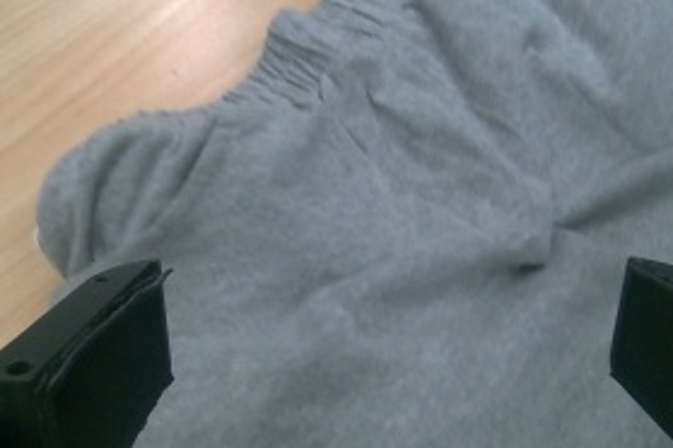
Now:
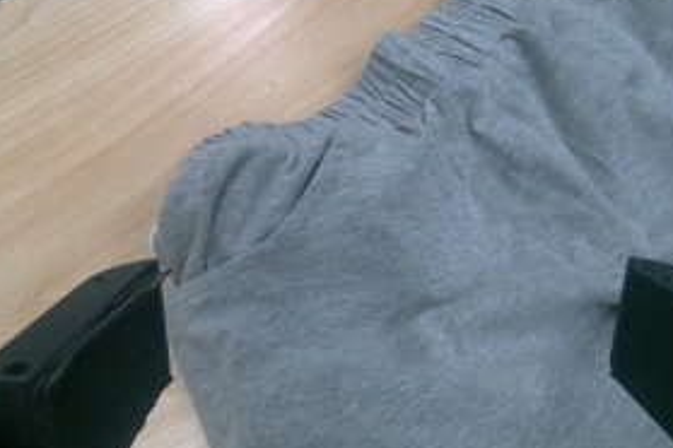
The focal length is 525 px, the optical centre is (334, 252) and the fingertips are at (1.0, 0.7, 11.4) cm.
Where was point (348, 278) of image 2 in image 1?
[245, 260]
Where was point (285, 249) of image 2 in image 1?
[174, 235]
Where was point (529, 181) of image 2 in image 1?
[431, 148]
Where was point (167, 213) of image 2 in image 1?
[44, 207]
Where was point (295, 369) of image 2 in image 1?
[187, 357]
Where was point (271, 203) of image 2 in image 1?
[154, 189]
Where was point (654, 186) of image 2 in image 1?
[565, 145]
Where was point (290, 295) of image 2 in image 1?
[185, 282]
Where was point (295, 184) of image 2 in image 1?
[178, 167]
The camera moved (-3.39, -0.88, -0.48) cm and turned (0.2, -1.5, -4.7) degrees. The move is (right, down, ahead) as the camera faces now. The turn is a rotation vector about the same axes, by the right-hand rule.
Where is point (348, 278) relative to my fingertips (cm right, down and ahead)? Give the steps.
Match in image 1: (245, 260)
Lens distortion: small
Without the rotation = (245, 260) rotated by (-0.2, 1.5, 4.7) degrees = (259, 255)
Shift in x = 259 - 348 = -89 px
Pixels from centre = 259 - 334 = -75 px
Depth = (focal length · move right - pixels from centre · move ahead) / shift = (525 · (-3.39) - (-75) · (-0.48)) / (-89) = (-1779.75 - 36) / (-89) = -1815.75 / (-89) = 20.4 cm
Right of the camera = (x - centre x) · depth / focal length = (348 - 334) · 20.4 / 525 = 0.5 cm
Down from the camera = (y - centre y) · depth / focal length = (278 - 252) · 20.4 / 525 = 1.0 cm
Offset = (right, down, depth) - fingertips = (0.5, 1.0, 20.4) - (1.0, 0.7, 11.4) = (-0.5, 0.3, 9.0) cm
Would closing now pinch that exact spot? no
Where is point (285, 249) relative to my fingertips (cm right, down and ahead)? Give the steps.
Match in image 1: (174, 235)
Lens distortion: small
Without the rotation = (174, 235) rotated by (-0.2, 1.5, 4.7) degrees = (191, 225)
Shift in x = 191 - 285 = -94 px
Pixels from centre = 191 - 334 = -143 px
Depth = (focal length · move right - pixels from centre · move ahead) / shift = (525 · (-3.39) - (-143) · (-0.48)) / (-94) = (-1779.75 - 68.64) / (-94) = -1848.39 / (-94) = 19.7 cm
Right of the camera = (x - centre x) · depth / focal length = (285 - 334) · 19.7 / 525 = -1.8 cm
Down from the camera = (y - centre y) · depth / focal length = (249 - 252) · 19.7 / 525 = -0.1 cm
Offset = (right, down, depth) - fingertips = (-1.8, -0.1, 19.7) - (1.0, 0.7, 11.4) = (-2.8, -0.8, 8.3) cm
Would closing now pinch that exact spot? no
